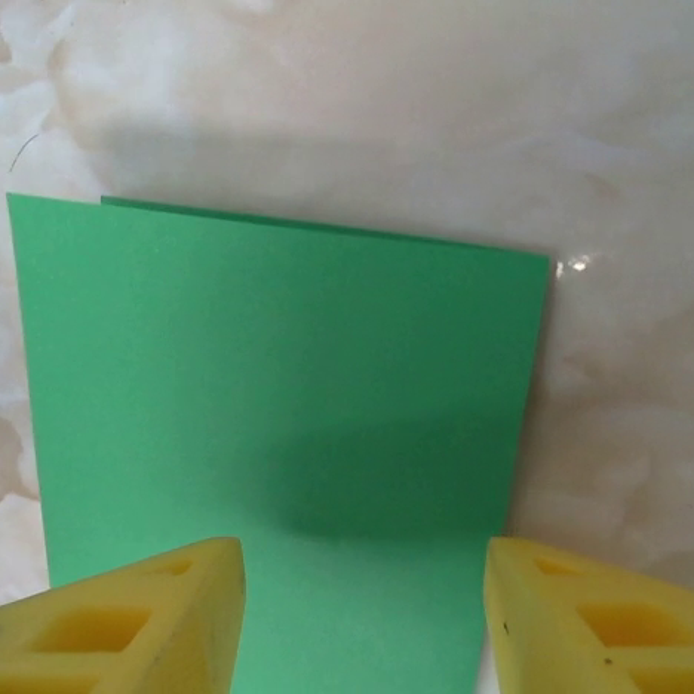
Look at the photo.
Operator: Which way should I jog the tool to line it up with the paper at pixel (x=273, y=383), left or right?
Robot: left
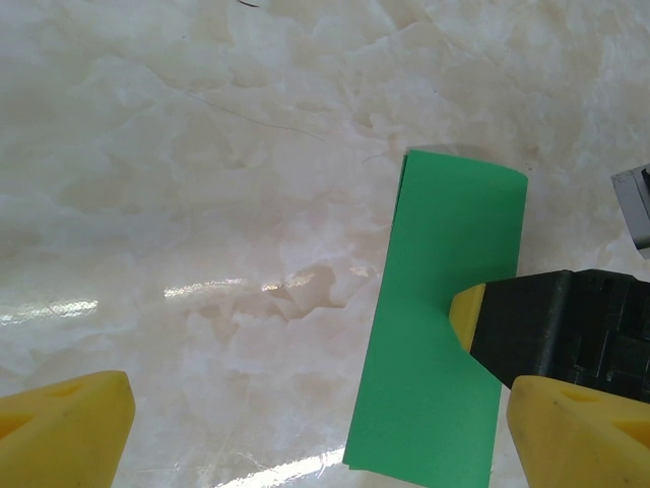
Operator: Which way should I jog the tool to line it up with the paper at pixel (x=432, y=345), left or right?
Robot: right
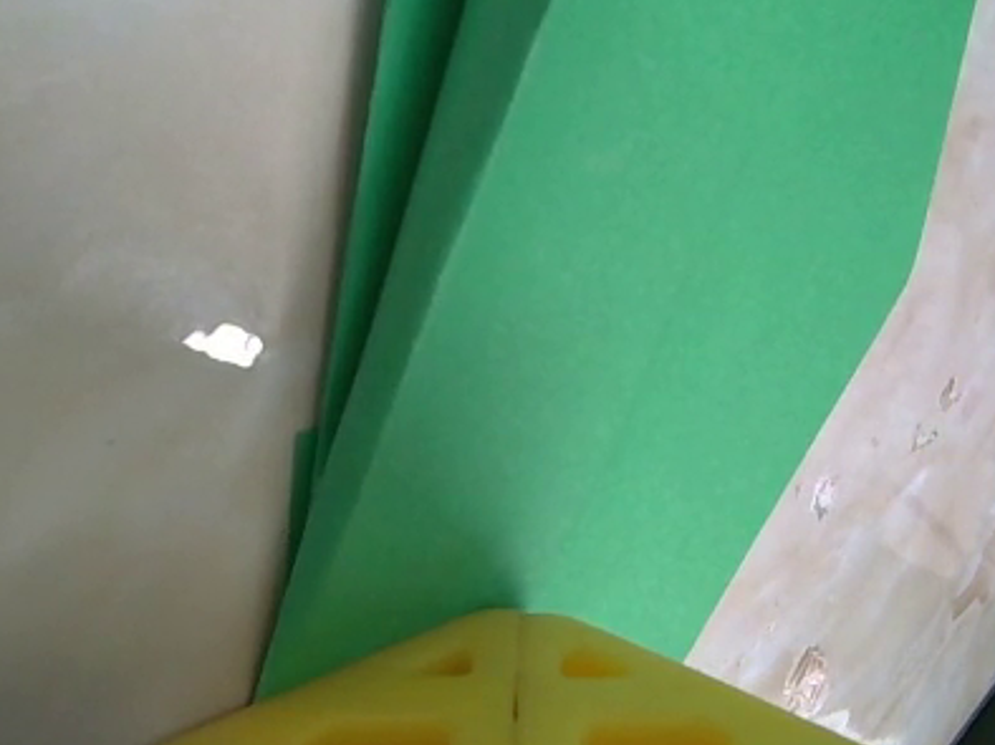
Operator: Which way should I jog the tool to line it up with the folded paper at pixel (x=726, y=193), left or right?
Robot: right
